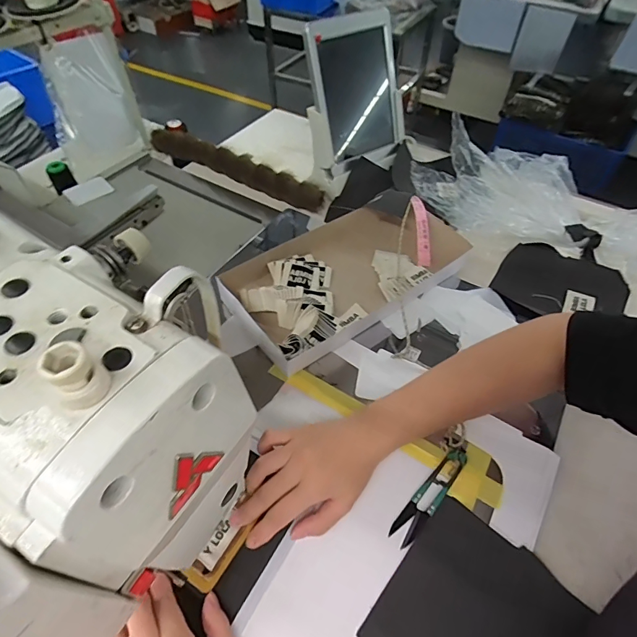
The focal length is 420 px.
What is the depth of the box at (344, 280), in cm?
55.7
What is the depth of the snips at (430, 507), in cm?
39.2
